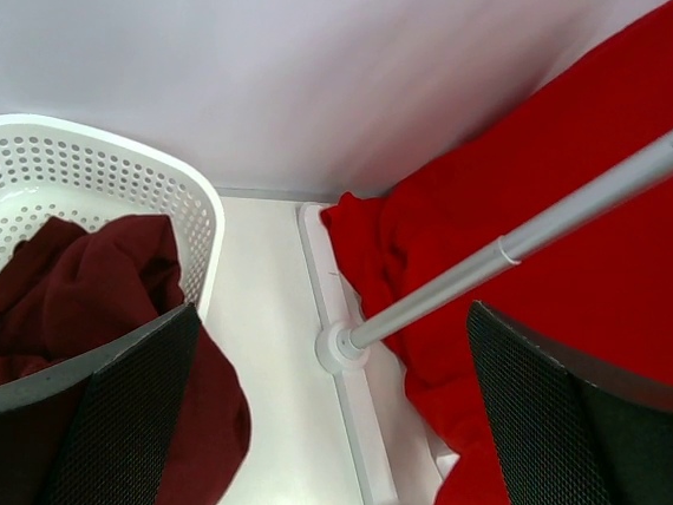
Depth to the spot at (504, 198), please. 52.3 centimetres
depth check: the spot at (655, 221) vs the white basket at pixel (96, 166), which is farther the white basket at pixel (96, 166)
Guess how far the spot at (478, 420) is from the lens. 39.4 centimetres
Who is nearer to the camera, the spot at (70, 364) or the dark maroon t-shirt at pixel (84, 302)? the spot at (70, 364)
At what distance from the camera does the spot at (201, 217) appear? 47.6 centimetres
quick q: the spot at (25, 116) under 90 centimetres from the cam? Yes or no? yes
